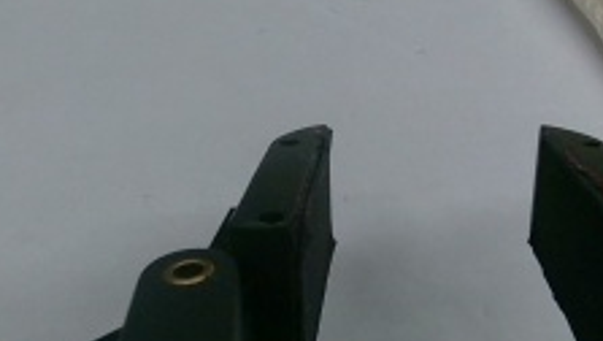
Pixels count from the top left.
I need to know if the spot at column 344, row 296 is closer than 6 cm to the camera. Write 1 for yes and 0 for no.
0
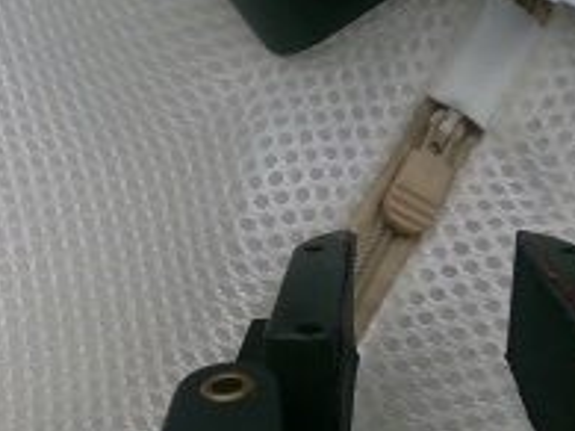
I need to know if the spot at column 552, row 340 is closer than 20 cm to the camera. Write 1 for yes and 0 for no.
1
